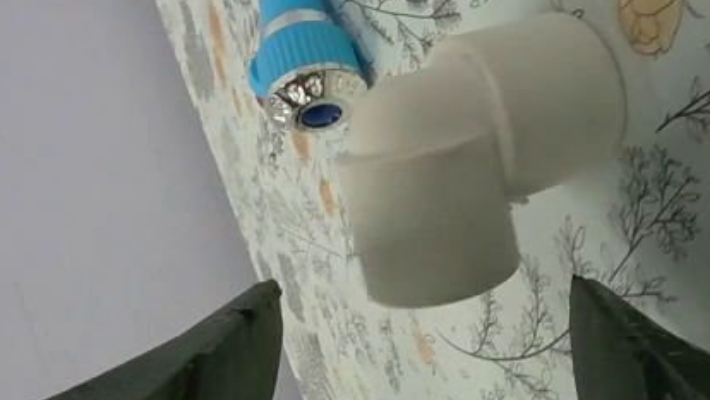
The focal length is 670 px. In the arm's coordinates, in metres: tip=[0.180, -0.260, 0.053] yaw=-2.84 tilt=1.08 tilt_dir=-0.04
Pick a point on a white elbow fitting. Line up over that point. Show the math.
White elbow fitting: at (474, 170)
Spot straight below the gripper: (580, 246)
Error right in the image ≈ 0.008 m, after correcting for the viewing angle (in raw pixels, the point is left of the landing spot)
Error up in the image ≈ 0.035 m
Image right, in the arm's axes = (cos(yaw), sin(yaw)) = (cos(-2.84), sin(-2.84)) = (-0.955, -0.297)
Image up, in the arm's axes = (-sin(yaw), cos(yaw)) = (0.297, -0.955)
Move = error right * image right + error up * image up = 0.008 * (-0.955, -0.297) + 0.035 * (0.297, -0.955) = (0.003, -0.036) m
New position = tip + move = (0.180, -0.260) + (0.003, -0.036) = (0.183, -0.296) m
Length of the move = sqrt(0.003^2 + (-0.036)^2) = 0.036 m
Lined up already (within 0.02 m)? 0.036 >= 0.02, so no
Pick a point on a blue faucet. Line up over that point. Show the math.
Blue faucet: at (294, 16)
Spot straight below the gripper: (580, 246)
Error right in the image ≈ -0.138 m
Error up in the image ≈ 0.027 m
Image right, in the arm's axes = (cos(yaw), sin(yaw)) = (cos(-2.84), sin(-2.84)) = (-0.955, -0.297)
Image up, in the arm's axes = (-sin(yaw), cos(yaw)) = (0.297, -0.955)
Move = error right * image right + error up * image up = -0.138 * (-0.955, -0.297) + 0.027 * (0.297, -0.955) = (0.140, 0.015) m
New position = tip + move = (0.180, -0.260) + (0.140, 0.015) = (0.320, -0.245) m
Length of the move = sqrt(0.140^2 + 0.015^2) = 0.141 m
Lined up already (within 0.02 m)? 0.141 >= 0.02, so no
